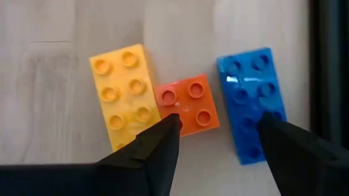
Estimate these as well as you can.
To line the gripper up with the yellow block at <121, 92>, it should move 0.05 m left and 0.01 m up.
Aiming the tool tip at the blue block at <253, 102> without moving forward requires 0.02 m right and 0.01 m up.
The small orange block at <187, 104> appears at a camera distance of 0.11 m.
To line up with the small orange block at <187, 104>, the gripper must shift left.
The up/down move of the end effector in its own frame that lines it up with the small orange block at <187, 104> is 0.01 m up.
